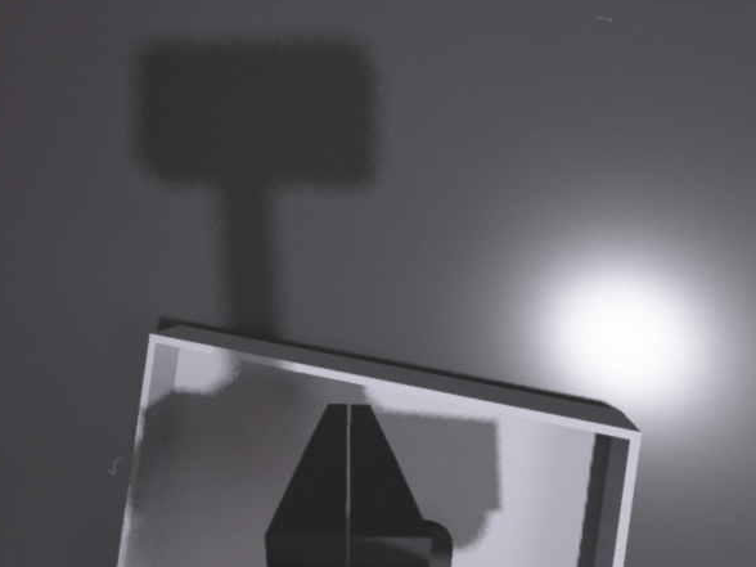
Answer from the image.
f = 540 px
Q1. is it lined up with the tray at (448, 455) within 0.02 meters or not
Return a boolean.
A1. false

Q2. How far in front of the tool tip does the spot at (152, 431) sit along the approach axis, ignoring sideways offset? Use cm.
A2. The spot at (152, 431) is 1.4 centimeters ahead.

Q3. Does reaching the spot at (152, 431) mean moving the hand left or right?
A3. Easy: left.

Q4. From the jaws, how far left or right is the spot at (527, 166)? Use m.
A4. 0.051 meters right.

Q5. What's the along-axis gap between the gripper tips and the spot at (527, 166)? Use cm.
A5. Roughly 3.7 centimeters.

